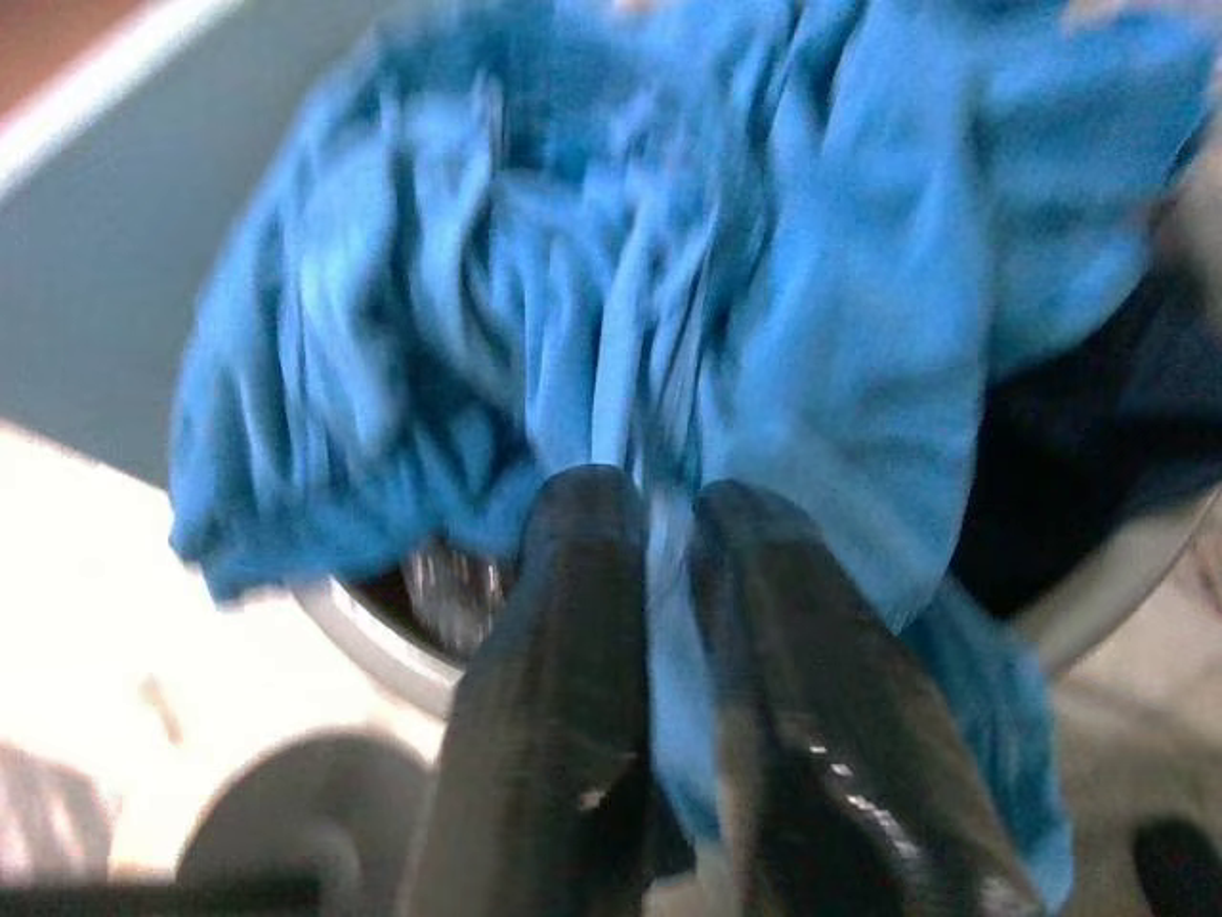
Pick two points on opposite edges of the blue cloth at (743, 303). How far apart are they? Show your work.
Actual span: about 21.9 cm
Endpoints: (212, 278), (1101, 321)
Apparent span = sqrt((1101 - 212)^2 + (321 - 278)^2) = 890 px
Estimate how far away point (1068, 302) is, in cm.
17.3
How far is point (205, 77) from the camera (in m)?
0.30
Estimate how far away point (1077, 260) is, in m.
0.17
